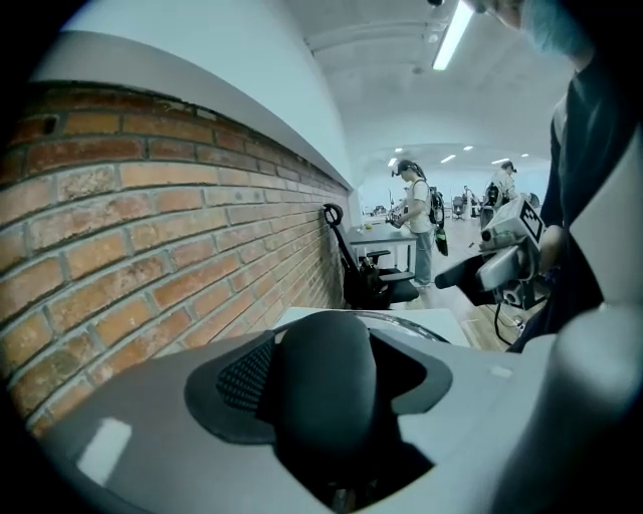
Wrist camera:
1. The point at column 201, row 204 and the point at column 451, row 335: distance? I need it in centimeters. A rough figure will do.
73 cm.
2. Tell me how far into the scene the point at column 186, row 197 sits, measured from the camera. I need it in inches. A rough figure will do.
10 in.
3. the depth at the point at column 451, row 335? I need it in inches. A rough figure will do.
12 in.
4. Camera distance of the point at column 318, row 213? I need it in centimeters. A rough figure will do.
106 cm.
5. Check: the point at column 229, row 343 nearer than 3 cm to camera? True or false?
False.
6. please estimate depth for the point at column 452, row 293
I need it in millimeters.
1671 mm.
